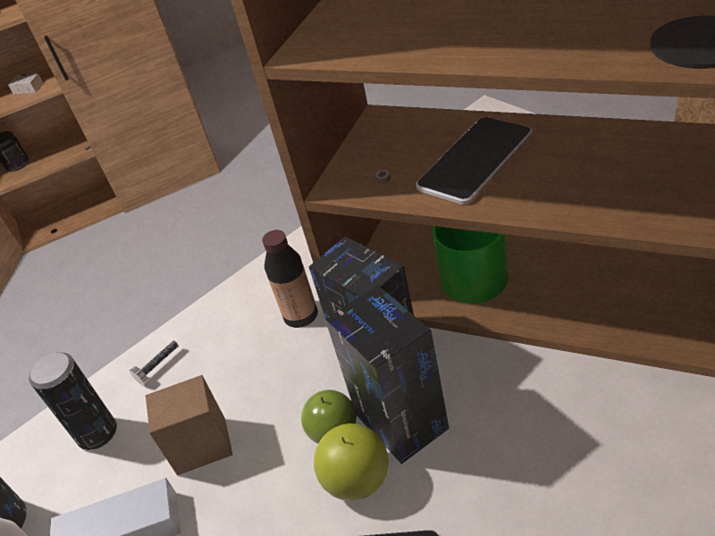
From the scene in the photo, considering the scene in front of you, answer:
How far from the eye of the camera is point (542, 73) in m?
0.684

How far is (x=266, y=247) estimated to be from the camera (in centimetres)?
95.3

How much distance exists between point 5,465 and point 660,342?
812 mm

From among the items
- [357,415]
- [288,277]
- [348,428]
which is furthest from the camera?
[288,277]

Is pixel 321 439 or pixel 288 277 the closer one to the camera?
pixel 321 439

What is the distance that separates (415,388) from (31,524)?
48.1 cm

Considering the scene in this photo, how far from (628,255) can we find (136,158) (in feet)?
6.074

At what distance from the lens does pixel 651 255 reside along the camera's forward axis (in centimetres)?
99.2

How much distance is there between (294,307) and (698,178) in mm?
509

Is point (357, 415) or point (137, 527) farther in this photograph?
point (357, 415)

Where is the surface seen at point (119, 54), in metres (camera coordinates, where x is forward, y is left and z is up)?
(2.260, 0.704, 0.630)

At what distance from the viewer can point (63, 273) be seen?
2393mm

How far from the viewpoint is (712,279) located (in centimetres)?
94.4

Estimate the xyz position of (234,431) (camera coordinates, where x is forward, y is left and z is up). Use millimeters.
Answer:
(930, 150, -199)

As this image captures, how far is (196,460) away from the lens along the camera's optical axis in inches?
35.07

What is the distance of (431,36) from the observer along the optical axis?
0.773 m

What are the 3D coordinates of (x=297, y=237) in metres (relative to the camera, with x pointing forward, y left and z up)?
(1.175, 0.093, 0.047)

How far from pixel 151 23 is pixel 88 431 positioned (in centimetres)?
163.8

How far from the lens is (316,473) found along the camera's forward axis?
2.650ft

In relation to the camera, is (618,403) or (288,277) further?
(288,277)

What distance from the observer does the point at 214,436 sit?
873mm

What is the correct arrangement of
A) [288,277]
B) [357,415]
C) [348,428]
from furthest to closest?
[288,277]
[357,415]
[348,428]

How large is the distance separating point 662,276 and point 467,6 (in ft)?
1.386
